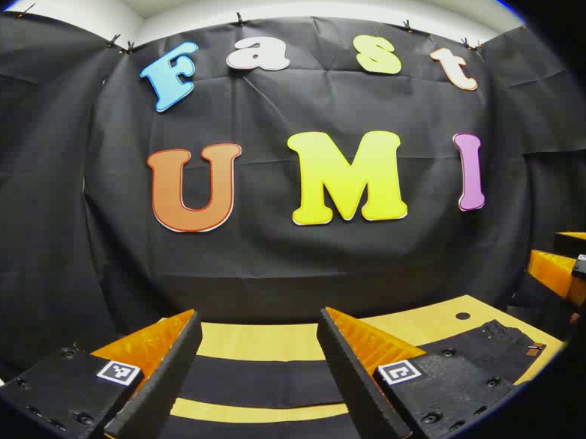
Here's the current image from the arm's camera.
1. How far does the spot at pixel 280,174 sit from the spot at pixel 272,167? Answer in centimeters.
2.3 centimeters
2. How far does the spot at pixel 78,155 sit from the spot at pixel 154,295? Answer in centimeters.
50.8 centimeters
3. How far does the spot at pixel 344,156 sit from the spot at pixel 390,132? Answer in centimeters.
14.3 centimeters
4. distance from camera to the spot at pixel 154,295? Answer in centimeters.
52.1 centimeters
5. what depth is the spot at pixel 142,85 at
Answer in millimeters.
490 millimeters
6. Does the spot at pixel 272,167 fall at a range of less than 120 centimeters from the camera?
yes
